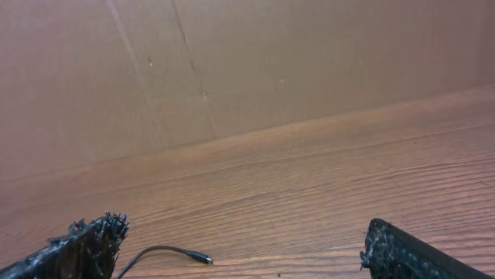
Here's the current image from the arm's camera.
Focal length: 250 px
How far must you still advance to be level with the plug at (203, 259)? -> roughly 150 millimeters
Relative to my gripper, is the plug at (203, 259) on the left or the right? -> left
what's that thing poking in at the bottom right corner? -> A black gripper finger
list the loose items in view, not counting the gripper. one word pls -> Cable
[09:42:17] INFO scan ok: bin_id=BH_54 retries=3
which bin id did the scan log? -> The scan logged bin id BH_54.
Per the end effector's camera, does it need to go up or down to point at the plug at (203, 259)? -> down
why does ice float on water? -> Ice is less dense than liquid water, so it floats.
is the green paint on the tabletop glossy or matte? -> Not green, it's brown wood grain
